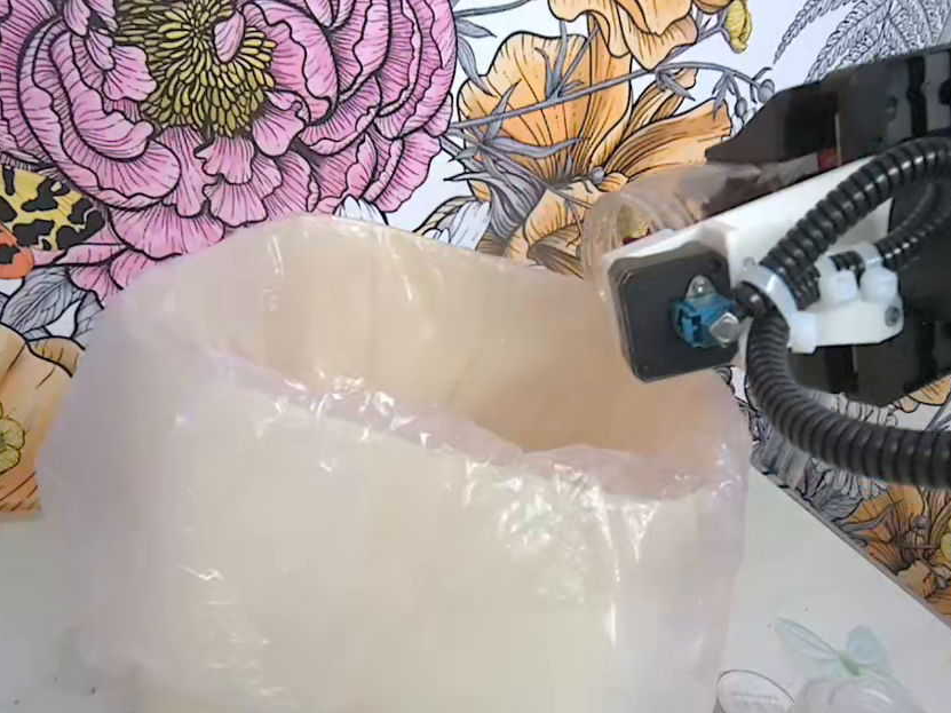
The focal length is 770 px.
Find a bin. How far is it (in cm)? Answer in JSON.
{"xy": [390, 532], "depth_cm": 21.9}
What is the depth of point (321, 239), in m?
0.376
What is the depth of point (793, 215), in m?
0.220
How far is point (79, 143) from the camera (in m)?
0.482
